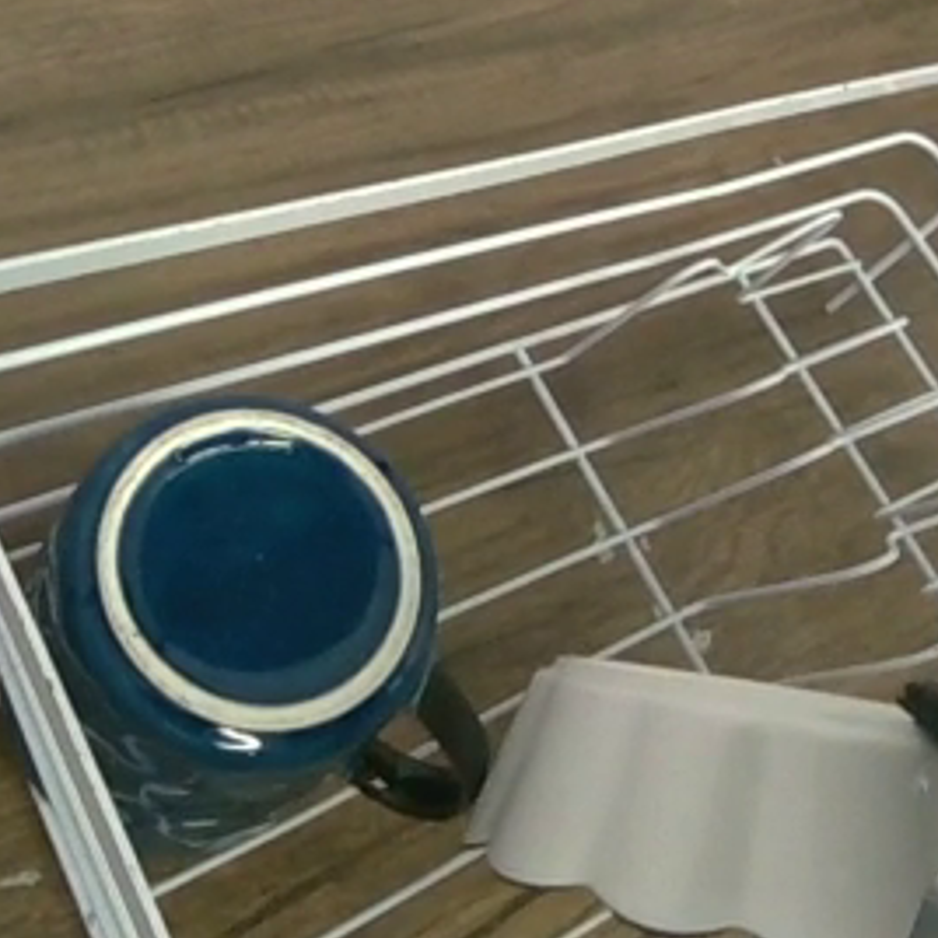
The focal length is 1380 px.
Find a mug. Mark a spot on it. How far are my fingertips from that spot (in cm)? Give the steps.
Where the fingertips would meet: at (439, 791), depth ≈ 9.5 cm
Mug: at (232, 596), depth ≈ 28.4 cm
Ahead = object depth − fingertip depth = 28.4 − 9.5 = 18.9 cm
Right of the fingertips ≈ -4.2 cm
Down from the fingertips ≈ 2.8 cm
Distance = √(ahead² + right² + down²) = √(18.9² + (-4.2)² + 2.8²) = 19.6 cm
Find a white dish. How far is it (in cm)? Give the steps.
Position in the image: (778, 813)
Opposite edges: (734, 926), (789, 688)
Size in pixels = √((789 − 734)² + (926 − 688)²) = 244 px
Physical size ≈ 4.6 cm
Depth = focal length × physical size ÷ size in pixels = 1380 × 4.6 ÷ 244 = 26.0 cm
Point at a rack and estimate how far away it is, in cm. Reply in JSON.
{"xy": [747, 386], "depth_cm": 51.8}
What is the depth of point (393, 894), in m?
0.363
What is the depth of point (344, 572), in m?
0.295
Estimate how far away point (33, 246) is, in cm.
42.5
